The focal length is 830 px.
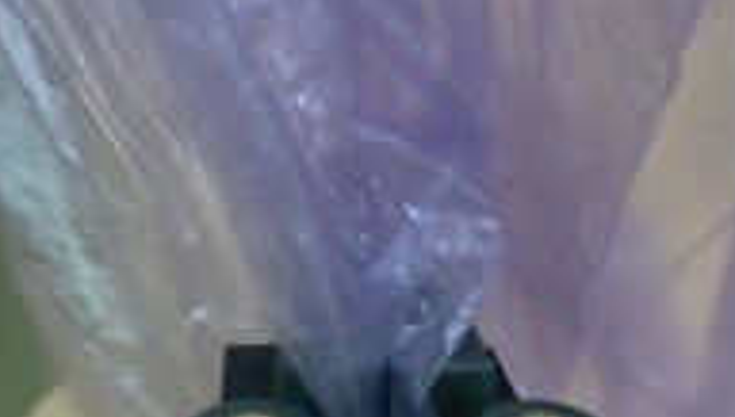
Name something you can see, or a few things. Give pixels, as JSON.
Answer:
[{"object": "bag", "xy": [622, 181]}]

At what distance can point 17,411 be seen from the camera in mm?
218

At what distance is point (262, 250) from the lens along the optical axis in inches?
4.02

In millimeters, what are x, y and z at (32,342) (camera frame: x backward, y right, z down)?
(-210, -89, 35)

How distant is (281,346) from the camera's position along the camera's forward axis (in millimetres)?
91

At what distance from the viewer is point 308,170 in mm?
111

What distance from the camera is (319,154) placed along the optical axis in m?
0.114

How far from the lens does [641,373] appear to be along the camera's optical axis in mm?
218

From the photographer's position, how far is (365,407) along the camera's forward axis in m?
0.089

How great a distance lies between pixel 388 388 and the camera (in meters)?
0.089
